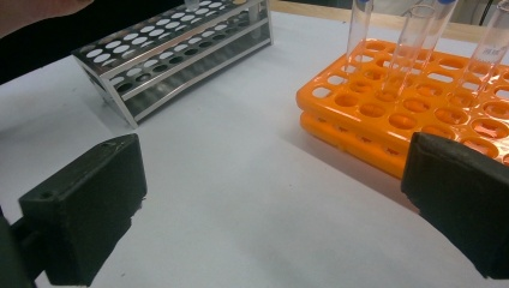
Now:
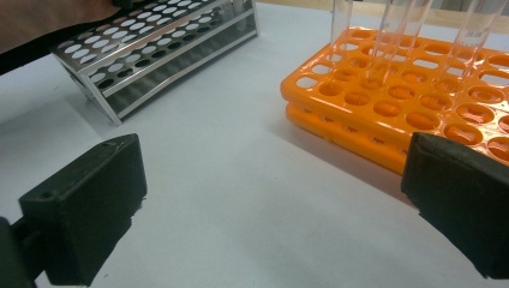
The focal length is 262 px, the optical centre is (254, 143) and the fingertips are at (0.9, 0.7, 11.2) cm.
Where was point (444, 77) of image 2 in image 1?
[459, 91]
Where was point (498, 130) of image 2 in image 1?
out of view
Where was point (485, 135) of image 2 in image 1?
[501, 150]
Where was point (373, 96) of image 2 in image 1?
[388, 108]
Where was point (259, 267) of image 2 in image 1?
[272, 271]
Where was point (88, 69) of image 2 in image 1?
[110, 72]
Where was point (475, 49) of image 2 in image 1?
[492, 65]
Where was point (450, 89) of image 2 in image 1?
[465, 103]
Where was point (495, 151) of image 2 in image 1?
out of view
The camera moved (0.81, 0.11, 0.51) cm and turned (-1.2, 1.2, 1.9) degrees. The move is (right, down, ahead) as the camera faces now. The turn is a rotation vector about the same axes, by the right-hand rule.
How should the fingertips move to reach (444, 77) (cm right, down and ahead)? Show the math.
Same point in image 1: (459, 91)
Lens distortion: small
With the camera's turn undone = (459, 91) rotated by (1.2, -1.2, -1.9) degrees = (449, 80)
Disparity in x = 449 − 444 = 5 px, too small to triangulate
Depth ≈ 19.0 cm
Right of the camera ≈ 14.0 cm
Down from the camera ≈ -4.9 cm
Offset = (right, down, depth) − fingertips = (14.0, -4.9, 19.0) − (0.9, 0.7, 11.2) = (13.1, -5.6, 7.8) cm
Would closing now pinch that exact spot? no
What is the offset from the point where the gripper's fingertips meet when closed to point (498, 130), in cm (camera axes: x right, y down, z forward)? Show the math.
Same point in image 1: out of view, so can't triangulate
Depth ≈ 15.3 cm
Right of the camera ≈ 14.4 cm
Down from the camera ≈ -0.8 cm
Offset = (right, down, depth) − fingertips = (14.4, -0.8, 15.3) − (0.9, 0.7, 11.2) = (13.5, -1.5, 4.1) cm
Would closing now pinch that exact spot? no
